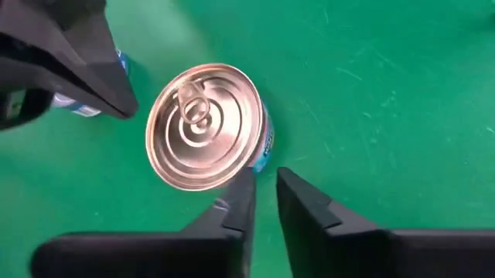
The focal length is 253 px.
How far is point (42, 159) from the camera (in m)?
0.277
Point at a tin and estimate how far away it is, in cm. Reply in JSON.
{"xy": [206, 127], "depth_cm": 16.1}
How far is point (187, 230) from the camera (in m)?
0.059
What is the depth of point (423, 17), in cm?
17.2
